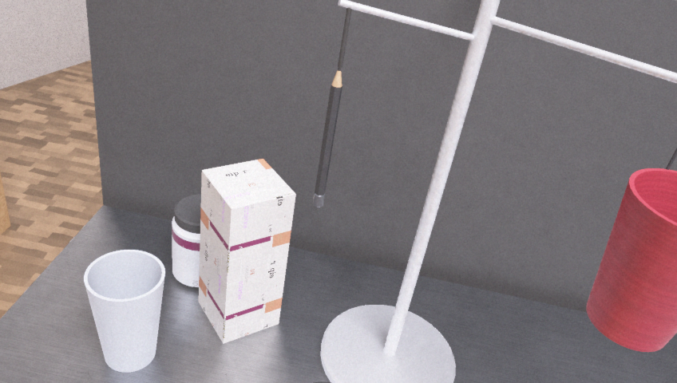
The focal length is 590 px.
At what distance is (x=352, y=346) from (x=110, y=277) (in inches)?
10.57

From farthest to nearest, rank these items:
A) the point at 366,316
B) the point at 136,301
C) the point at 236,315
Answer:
1. the point at 366,316
2. the point at 236,315
3. the point at 136,301

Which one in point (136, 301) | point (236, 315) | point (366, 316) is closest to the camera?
point (136, 301)

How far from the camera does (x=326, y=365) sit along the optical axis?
63.4cm

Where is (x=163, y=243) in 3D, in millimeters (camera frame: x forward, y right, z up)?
(777, -231, -69)

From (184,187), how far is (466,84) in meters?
0.468

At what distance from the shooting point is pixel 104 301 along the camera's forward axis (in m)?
0.536

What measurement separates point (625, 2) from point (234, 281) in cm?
49.0

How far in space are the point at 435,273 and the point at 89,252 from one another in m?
0.457

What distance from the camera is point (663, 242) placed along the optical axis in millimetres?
342

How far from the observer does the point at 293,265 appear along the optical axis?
0.780m

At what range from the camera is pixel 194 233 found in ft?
2.205

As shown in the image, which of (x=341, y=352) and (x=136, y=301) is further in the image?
(x=341, y=352)

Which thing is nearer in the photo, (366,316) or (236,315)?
(236,315)

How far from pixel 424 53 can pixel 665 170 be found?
32.8 cm

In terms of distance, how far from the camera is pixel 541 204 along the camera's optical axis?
0.737 meters

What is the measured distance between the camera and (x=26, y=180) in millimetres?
2335

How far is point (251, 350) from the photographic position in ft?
2.137

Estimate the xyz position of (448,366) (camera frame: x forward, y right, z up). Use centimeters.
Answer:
(65.6, 12.2, -19.5)

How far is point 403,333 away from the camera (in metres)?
0.687

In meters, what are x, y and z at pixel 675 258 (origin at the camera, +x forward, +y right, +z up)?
(0.341, 0.195, -0.039)

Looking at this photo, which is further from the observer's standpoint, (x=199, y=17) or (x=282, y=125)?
(x=282, y=125)

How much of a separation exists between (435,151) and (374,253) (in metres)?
0.180
